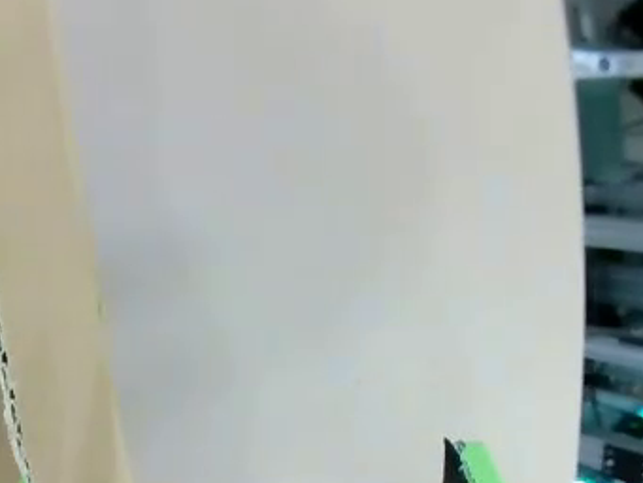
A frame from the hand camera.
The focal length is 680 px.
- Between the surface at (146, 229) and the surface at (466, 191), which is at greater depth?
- the surface at (466, 191)
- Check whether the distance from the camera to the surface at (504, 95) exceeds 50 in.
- no
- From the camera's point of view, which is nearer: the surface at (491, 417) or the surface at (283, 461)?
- the surface at (283, 461)
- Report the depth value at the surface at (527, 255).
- 21.7 in
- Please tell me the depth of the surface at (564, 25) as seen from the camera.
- 22.5 in
